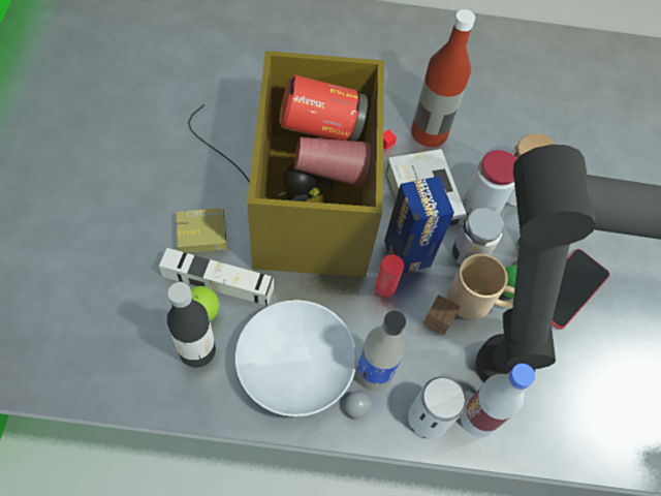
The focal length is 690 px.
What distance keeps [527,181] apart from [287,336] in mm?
581

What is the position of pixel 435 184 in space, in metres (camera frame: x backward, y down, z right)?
(-1.084, -0.100, 0.165)

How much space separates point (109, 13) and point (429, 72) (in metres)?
0.716

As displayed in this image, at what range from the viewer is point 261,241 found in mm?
1112

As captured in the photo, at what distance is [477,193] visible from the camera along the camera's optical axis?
1.220m

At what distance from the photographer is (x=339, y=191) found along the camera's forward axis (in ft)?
4.227

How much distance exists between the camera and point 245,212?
125.8 cm

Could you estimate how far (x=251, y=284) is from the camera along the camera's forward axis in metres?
1.142

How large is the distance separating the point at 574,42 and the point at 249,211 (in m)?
0.907

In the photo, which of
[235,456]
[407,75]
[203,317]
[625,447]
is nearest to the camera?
[203,317]

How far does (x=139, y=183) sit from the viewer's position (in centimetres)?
127.2

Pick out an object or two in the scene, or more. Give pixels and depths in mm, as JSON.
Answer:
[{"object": "can", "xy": [437, 407], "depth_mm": 987}, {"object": "jar", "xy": [491, 182], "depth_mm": 1177}, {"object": "box", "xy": [418, 222], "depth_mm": 1059}, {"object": "bottle", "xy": [190, 327], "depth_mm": 981}]

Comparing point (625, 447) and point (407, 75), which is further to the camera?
point (407, 75)

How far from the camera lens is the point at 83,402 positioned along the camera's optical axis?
3.537 feet

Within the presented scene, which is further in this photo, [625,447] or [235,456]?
[235,456]

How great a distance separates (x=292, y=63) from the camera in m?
1.162

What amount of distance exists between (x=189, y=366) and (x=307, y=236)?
0.937 ft

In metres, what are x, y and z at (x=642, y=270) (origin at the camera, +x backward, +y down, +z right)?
(-1.256, 0.041, 0.570)
